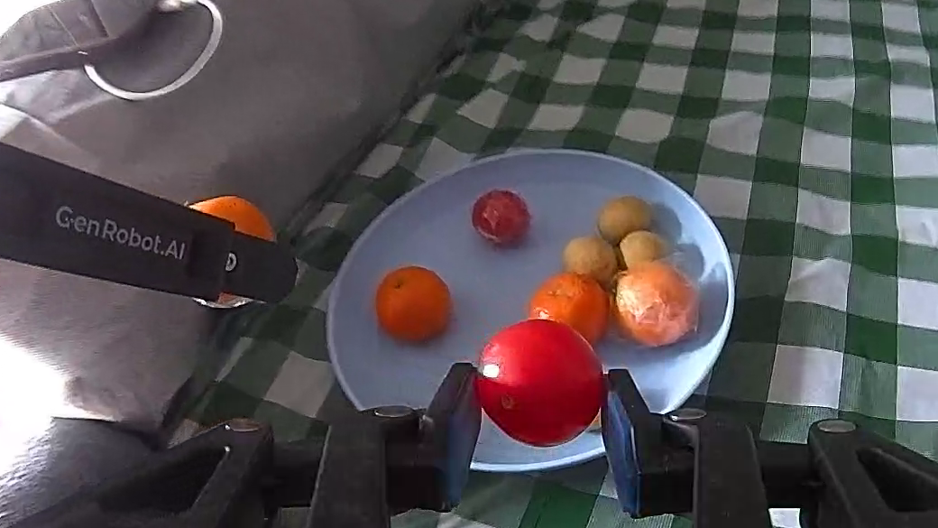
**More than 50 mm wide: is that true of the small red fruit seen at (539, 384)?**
no

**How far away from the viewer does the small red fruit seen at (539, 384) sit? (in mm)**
approximately 126 mm

